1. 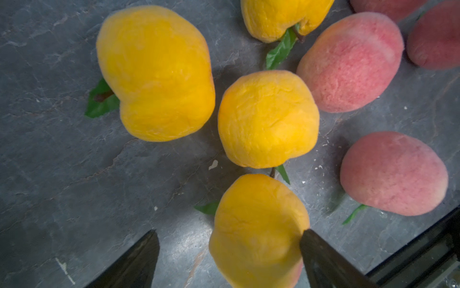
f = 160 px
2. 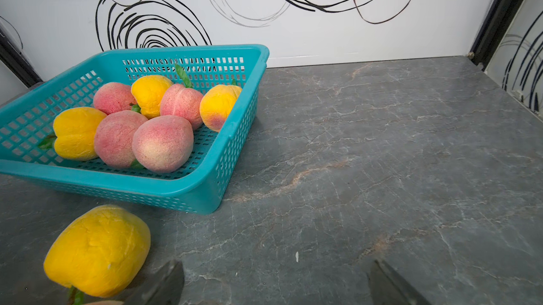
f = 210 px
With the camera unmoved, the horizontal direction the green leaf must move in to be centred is right.
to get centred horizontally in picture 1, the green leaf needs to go left.
